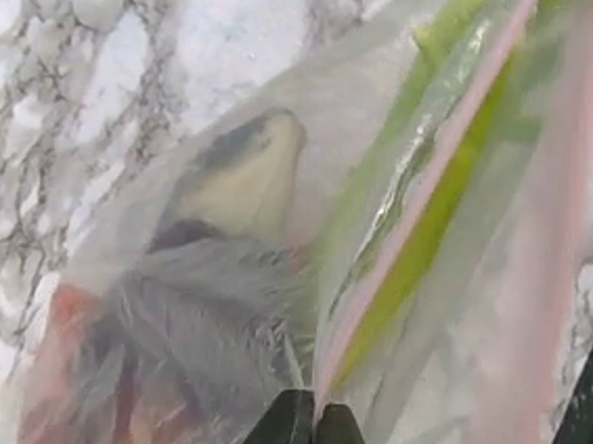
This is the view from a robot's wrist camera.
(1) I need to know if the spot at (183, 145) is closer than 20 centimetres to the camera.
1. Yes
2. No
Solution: 2
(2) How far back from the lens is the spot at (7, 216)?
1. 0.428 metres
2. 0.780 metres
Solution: 1
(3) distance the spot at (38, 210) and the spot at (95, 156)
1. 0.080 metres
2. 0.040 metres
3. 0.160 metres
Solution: 2
